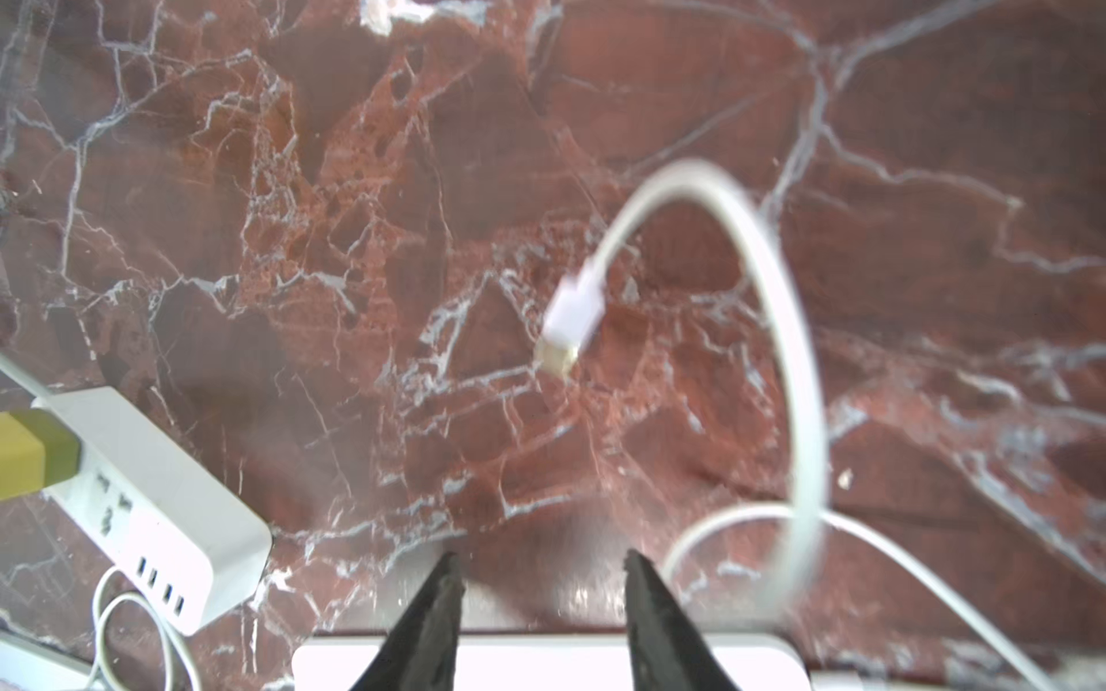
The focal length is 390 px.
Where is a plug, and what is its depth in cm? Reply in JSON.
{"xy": [574, 312], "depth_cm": 15.7}
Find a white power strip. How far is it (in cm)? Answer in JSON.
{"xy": [182, 536], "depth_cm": 19.4}
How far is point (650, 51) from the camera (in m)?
0.141
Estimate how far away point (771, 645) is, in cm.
14.2
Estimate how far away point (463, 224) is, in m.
0.169
